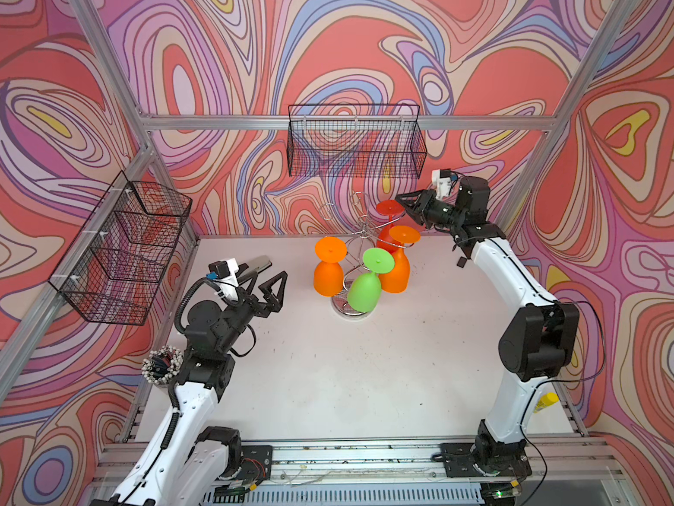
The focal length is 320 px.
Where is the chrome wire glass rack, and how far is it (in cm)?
(355, 208), 119.9 cm
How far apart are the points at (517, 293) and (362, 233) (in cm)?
37.5
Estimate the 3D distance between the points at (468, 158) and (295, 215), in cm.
63.8
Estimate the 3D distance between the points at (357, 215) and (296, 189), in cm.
25.5
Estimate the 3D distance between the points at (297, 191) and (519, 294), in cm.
80.3
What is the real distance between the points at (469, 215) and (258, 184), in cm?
72.0
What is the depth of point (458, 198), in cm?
71.2
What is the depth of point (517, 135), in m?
0.99
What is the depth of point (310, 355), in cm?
92.1
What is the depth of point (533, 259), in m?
1.06
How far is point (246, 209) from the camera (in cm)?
118.9
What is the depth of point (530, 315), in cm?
50.2
